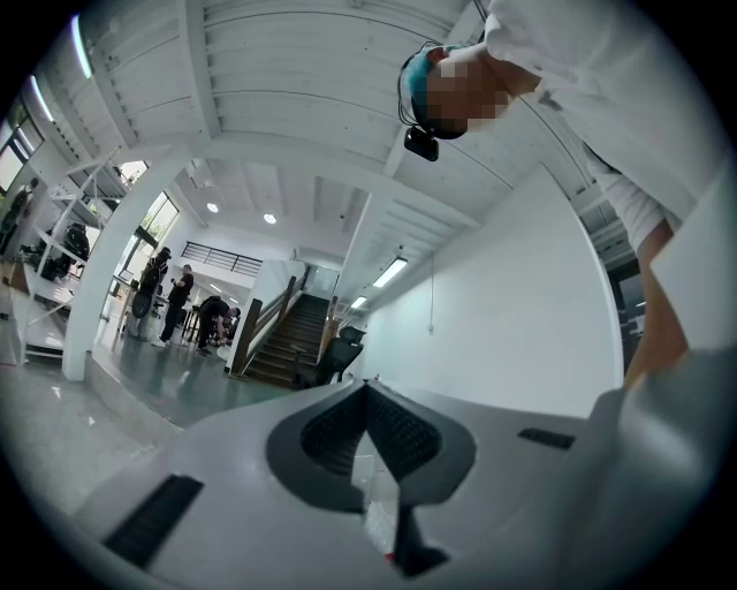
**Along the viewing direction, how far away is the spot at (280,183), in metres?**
4.61

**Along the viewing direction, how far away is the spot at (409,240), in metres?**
2.56

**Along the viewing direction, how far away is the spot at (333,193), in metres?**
4.88

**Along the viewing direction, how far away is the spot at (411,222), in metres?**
2.22

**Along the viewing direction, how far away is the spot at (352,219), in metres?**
5.77

